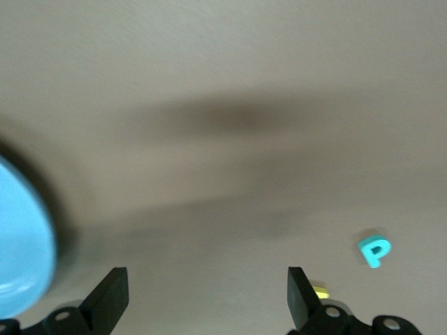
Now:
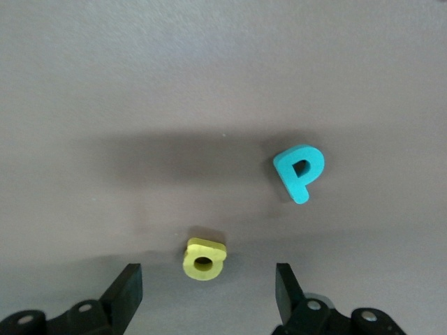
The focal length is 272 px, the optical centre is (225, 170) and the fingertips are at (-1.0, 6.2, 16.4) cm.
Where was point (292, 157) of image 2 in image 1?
[371, 245]
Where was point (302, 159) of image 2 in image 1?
[377, 245]
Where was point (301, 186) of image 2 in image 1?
[375, 259]
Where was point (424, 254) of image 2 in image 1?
out of view
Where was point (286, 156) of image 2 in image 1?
[367, 244]
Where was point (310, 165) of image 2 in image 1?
[382, 248]
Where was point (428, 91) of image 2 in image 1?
out of view
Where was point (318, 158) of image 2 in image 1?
[387, 245]
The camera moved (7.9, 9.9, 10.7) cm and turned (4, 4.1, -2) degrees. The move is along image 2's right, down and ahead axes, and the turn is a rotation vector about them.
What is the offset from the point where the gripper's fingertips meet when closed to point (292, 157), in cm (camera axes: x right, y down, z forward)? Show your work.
In image 1: (371, 245)
Lens distortion: small
Without the rotation = (371, 245) rotated by (-4, -4.1, 2) degrees = (347, 268)
Shift in y = 268 - 157 = 111 px
Pixels from centre = 268 - 170 = 98 px
Depth = (focal length * move down - pixels from centre * move ahead) / shift = (272 * 9.9 - 98 * 10.7) / 111 = (2692.8 - 1048.6) / 111 = 1644.2 / 111 = 14.8 cm
Right of the camera = (x - centre x) * depth / focal length = (292 - 225) * 14.8 / 272 = 3.6 cm
Down from the camera = (y - centre y) * depth / focal length = (157 - 170) * 14.8 / 272 = -0.7 cm
From the fingertips = (right, down, depth) - fingertips = (3.6, -0.7, 14.8) - (-1.0, 6.2, 16.4) = (4.6, -6.9, -1.6) cm
Would closing now pinch that exact spot? no
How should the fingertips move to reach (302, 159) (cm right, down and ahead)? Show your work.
In image 1: (377, 245)
Lens distortion: small
Without the rotation = (377, 245) rotated by (-4, -4.1, 2) degrees = (352, 268)
Shift in y = 268 - 159 = 109 px
Pixels from centre = 268 - 170 = 98 px
Depth = (focal length * move down - pixels from centre * move ahead) / shift = (272 * 9.9 - 98 * 10.7) / 109 = (2692.8 - 1048.6) / 109 = 1644.2 / 109 = 15.1 cm
Right of the camera = (x - centre x) * depth / focal length = (302 - 225) * 15.1 / 272 = 4.3 cm
Down from the camera = (y - centre y) * depth / focal length = (159 - 170) * 15.1 / 272 = -0.6 cm
From the fingertips = (right, down, depth) - fingertips = (4.3, -0.6, 15.1) - (-1.0, 6.2, 16.4) = (5.3, -6.8, -1.3) cm
Would closing now pinch that exact spot? no
